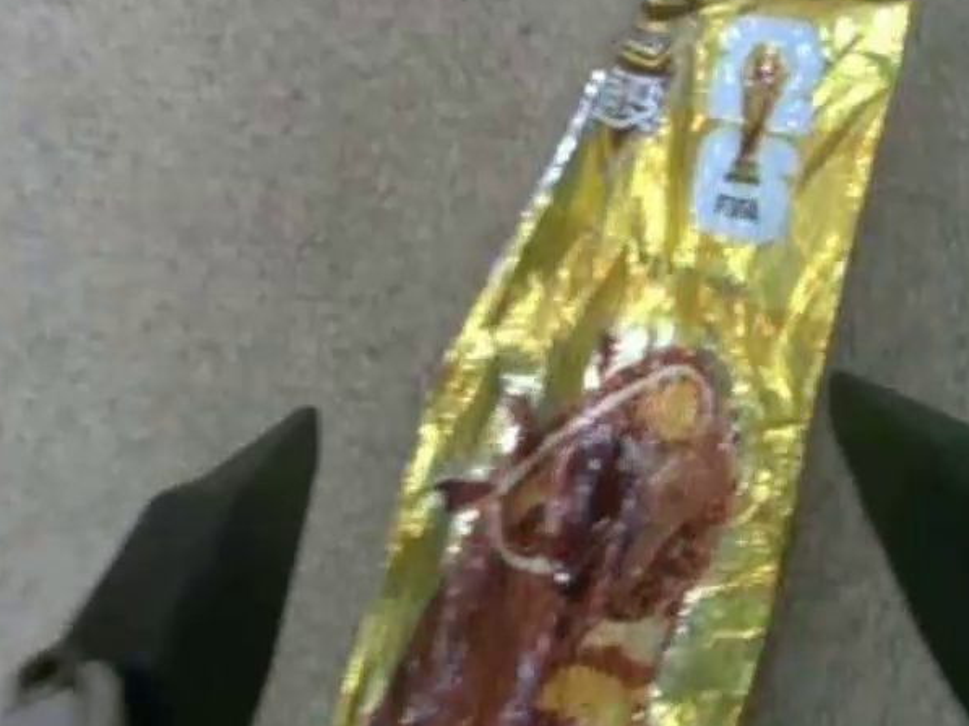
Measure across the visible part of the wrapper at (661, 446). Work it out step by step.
Actual span ≈ 7.0 cm
Edge pixels: (435, 389), (797, 481)
Span in pixels = sqrt((797 - 435)^2 + (481 - 389)^2) = 374 px
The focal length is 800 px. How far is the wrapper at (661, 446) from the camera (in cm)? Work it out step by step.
Distance from the camera = focal length * actual span / span in pixels = 800 * 7.0 / 374 = 15.0 cm
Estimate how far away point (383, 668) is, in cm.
15.2
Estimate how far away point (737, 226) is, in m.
0.146
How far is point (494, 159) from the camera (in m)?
0.172
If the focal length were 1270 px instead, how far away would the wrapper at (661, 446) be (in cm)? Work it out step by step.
Distance from the camera = focal length * actual span / span in pixels = 1270 * 7.0 / 374 = 23.8 cm
